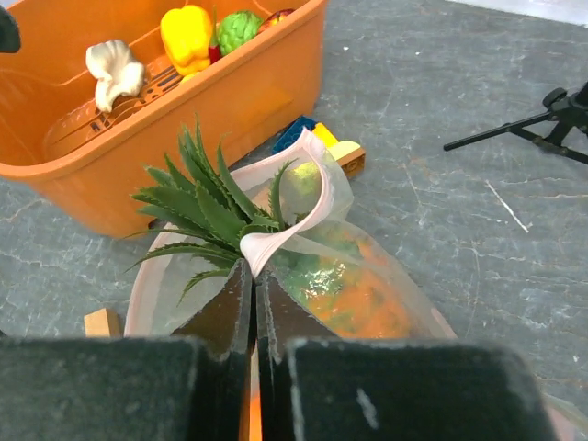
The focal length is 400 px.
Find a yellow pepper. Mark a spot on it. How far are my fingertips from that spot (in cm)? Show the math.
Where the fingertips would meet: at (254, 266), depth: about 15.0 cm
Yellow pepper: at (186, 31), depth: about 50.6 cm
Forward = object depth - fingertip depth = 50.6 - 15.0 = 35.6 cm
Right of the fingertips: about -9.1 cm
Down from the fingertips: about -26.0 cm
Distance = sqrt(forward^2 + right^2 + down^2) = sqrt(35.6^2 + (-9.1)^2 + (-26.0)^2) = 45.0 cm
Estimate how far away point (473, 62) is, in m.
0.516
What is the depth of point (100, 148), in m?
0.318
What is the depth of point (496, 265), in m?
0.385
